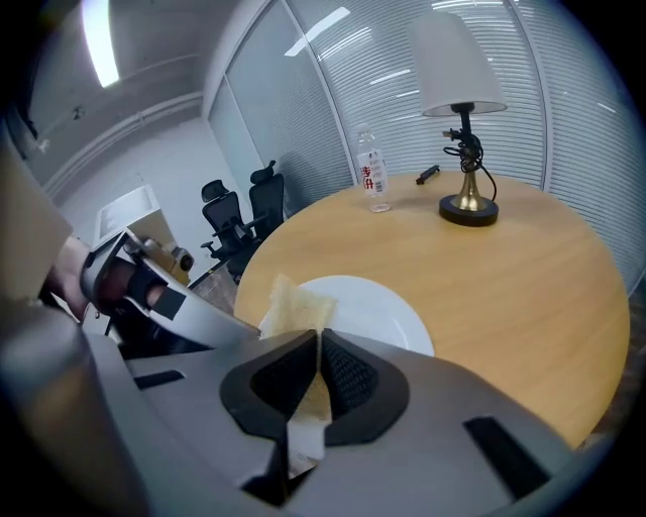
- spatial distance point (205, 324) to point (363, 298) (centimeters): 17.4
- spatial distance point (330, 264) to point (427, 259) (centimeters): 16.6
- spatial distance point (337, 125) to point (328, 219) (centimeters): 80.7
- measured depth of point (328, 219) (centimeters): 47.9
